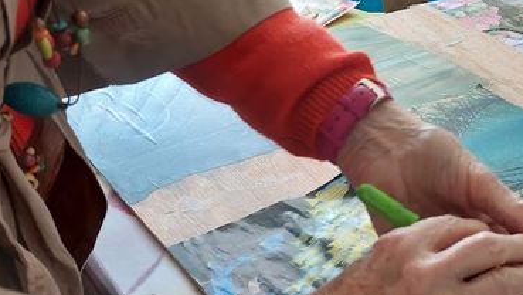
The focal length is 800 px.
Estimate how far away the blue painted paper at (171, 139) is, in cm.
92.5
